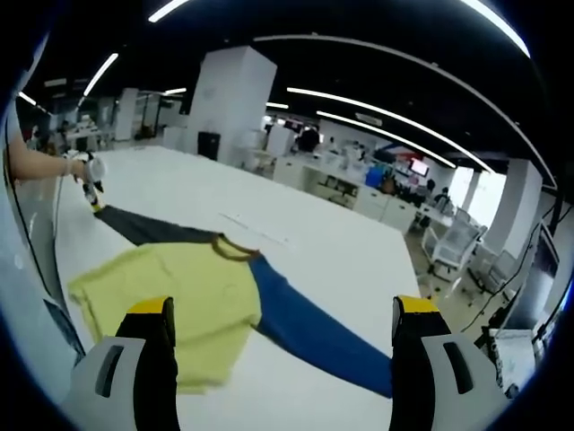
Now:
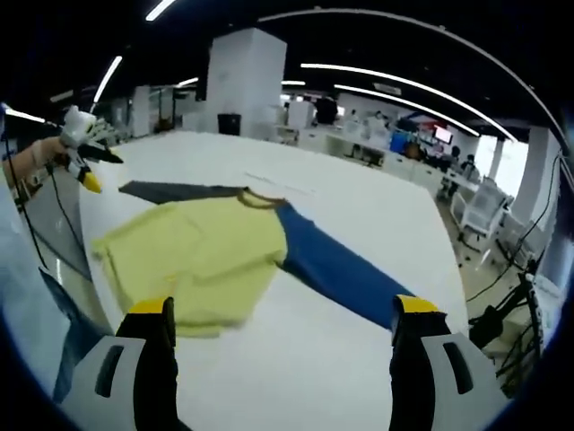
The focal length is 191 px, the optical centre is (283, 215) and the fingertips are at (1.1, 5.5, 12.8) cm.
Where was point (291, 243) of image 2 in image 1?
[264, 304]
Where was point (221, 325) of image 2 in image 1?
[205, 383]
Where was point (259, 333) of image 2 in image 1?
[239, 393]
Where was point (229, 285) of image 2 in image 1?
[207, 347]
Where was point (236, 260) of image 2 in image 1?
[212, 321]
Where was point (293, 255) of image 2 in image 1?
[267, 317]
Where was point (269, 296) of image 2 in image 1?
[245, 358]
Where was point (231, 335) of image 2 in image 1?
[215, 393]
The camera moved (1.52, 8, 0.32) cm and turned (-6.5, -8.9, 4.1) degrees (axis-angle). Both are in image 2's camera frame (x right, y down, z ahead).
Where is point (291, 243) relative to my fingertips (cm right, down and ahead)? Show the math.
Match in image 1: (264, 304)
Lens distortion: too large to triangulate
Depth ≈ 35.5 cm
Right of the camera = (x - centre x) · depth / focal length = (291 - 283) · 35.5 / 191 = 1.5 cm
Down from the camera = (y - centre y) · depth / focal length = (243 - 215) · 35.5 / 191 = 5.2 cm
From the fingertips = (right, down, depth) - fingertips = (1.5, 5.2, 35.5) - (1.1, 5.5, 12.8) = (0.4, -0.3, 22.7) cm
Between the fingers? no
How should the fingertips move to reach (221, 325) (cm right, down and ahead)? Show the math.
Match in image 1: (205, 383)
Lens distortion: too large to triangulate
Depth ≈ 20.4 cm
Right of the camera ≈ -7.8 cm
Down from the camera ≈ 13.9 cm
From the fingertips = (right, down, depth) - fingertips = (-7.8, 13.9, 20.4) - (1.1, 5.5, 12.8) = (-8.9, 8.4, 7.6) cm
Between the fingers? no
